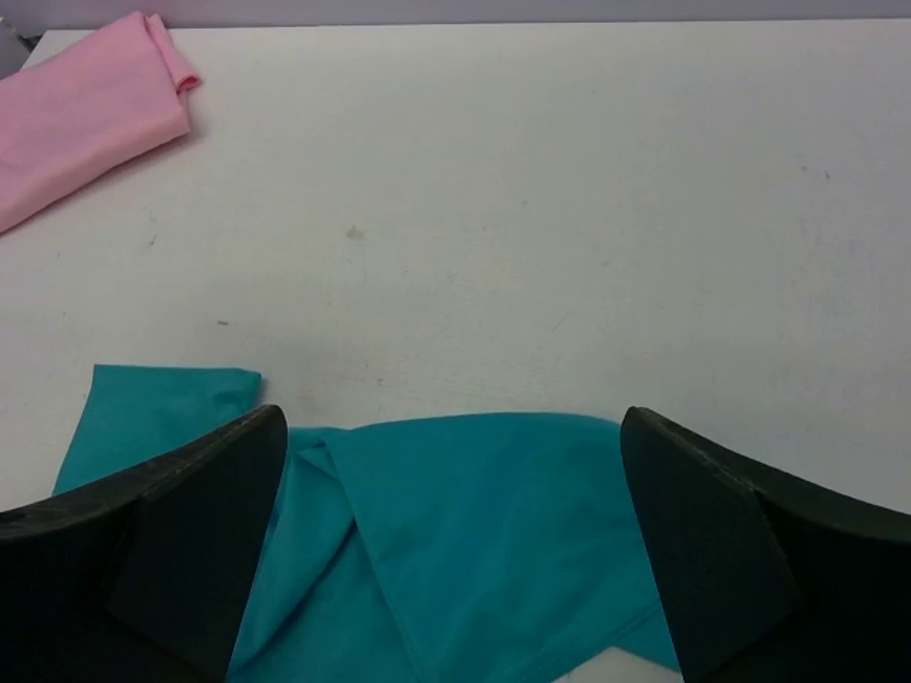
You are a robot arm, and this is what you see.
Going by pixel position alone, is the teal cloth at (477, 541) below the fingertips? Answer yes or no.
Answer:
yes
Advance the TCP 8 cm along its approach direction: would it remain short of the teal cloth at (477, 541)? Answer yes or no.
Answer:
no
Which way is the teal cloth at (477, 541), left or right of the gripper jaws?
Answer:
right
